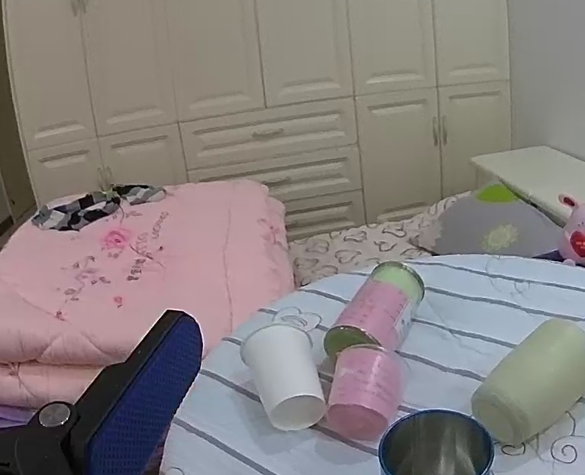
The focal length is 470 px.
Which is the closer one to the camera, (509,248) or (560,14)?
(509,248)

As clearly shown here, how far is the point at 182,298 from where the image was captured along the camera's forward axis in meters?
0.99

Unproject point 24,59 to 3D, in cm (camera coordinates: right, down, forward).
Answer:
(-127.1, -74.0, 179.8)

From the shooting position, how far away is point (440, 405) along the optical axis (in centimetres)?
40.1

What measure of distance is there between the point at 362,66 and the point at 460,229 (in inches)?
37.12

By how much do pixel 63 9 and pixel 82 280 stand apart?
4.461ft

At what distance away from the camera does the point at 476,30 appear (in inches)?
75.38

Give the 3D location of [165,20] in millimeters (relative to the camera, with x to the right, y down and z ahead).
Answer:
(-577, -887, 1805)

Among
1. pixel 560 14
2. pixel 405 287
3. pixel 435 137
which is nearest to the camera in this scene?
pixel 405 287

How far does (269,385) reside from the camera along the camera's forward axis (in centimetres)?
40.3

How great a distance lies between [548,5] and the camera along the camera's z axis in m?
1.55

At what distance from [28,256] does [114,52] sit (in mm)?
1033

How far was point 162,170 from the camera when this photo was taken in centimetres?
204.8

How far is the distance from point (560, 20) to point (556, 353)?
1728mm

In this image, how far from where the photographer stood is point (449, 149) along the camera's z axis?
6.991 ft

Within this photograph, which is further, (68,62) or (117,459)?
(68,62)

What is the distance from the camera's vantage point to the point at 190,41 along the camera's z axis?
1851mm

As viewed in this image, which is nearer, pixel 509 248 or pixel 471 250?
pixel 509 248

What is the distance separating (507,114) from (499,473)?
2.14m

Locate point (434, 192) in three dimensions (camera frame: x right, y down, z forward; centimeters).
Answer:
(68.7, -21.7, 220.4)

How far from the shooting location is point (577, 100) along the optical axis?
1.53 meters

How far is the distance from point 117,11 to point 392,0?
1214mm

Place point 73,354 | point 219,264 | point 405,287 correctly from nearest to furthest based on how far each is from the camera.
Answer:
point 405,287 → point 73,354 → point 219,264
